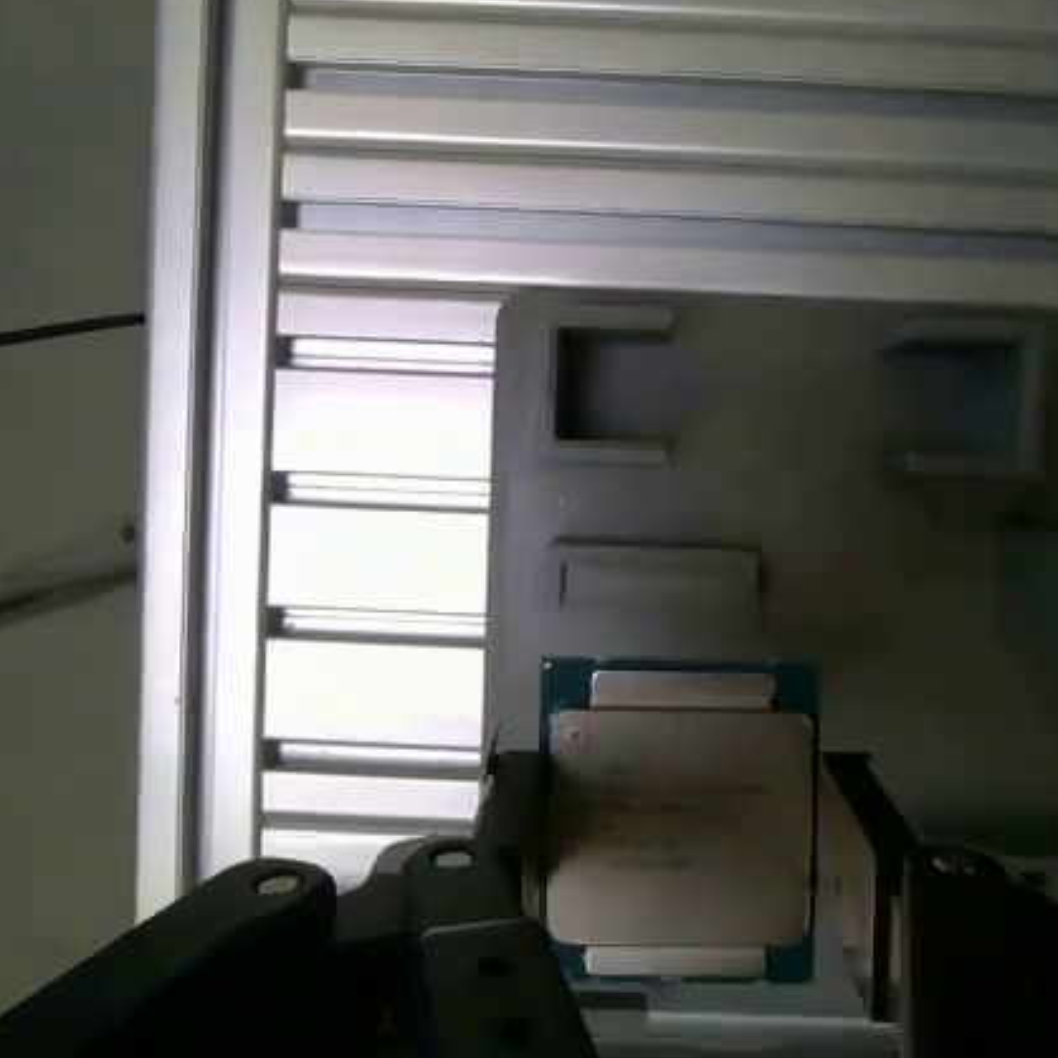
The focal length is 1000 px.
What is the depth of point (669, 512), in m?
0.29
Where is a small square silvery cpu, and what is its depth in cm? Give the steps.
Pixel: (682, 763)
Edge pixels: (675, 977), (680, 663)
Size in the image = sqrt((680 - 675)^2 + (977 - 663)^2) = 314 px
True size ≈ 5.0 cm
Depth = focal length * true size / size in the image = 1000 * 5.0 / 314 = 15.9 cm
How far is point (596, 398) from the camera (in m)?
0.28
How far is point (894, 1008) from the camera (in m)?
0.11
